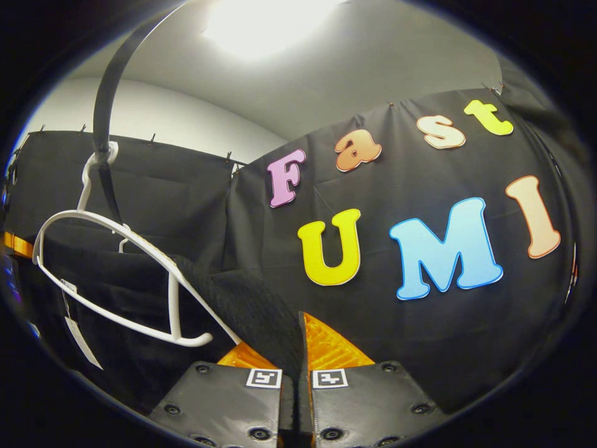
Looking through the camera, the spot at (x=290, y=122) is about 104 inches away.
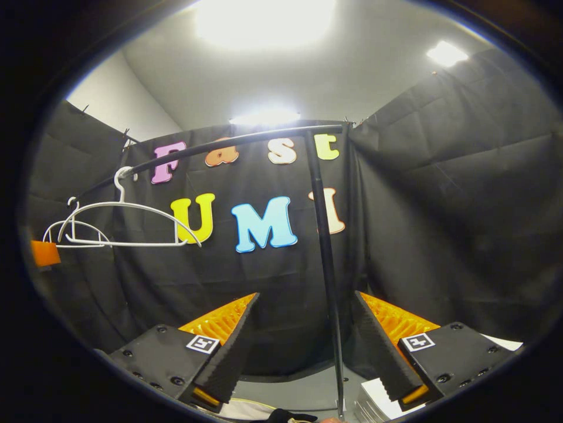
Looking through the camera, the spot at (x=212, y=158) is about 44 inches away.
